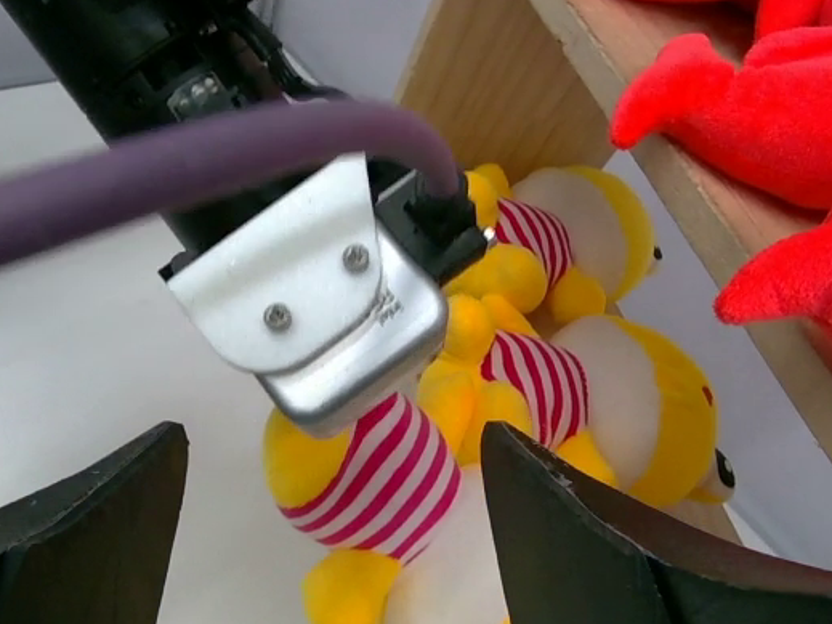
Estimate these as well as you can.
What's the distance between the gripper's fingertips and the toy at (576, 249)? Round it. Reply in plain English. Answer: The Euclidean distance from the gripper fingertips to the toy at (576, 249) is 33 cm.
